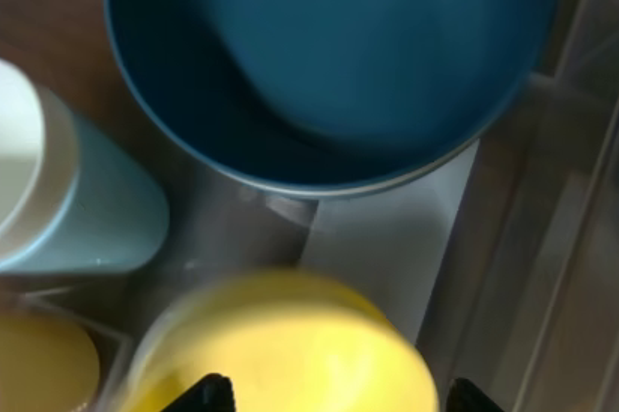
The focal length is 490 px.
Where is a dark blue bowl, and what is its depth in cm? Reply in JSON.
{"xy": [323, 77], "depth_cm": 24.5}
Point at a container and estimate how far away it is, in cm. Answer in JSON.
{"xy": [556, 268], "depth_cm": 25.5}
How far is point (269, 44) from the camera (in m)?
0.25
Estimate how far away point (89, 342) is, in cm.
26.7
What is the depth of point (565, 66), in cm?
26.4
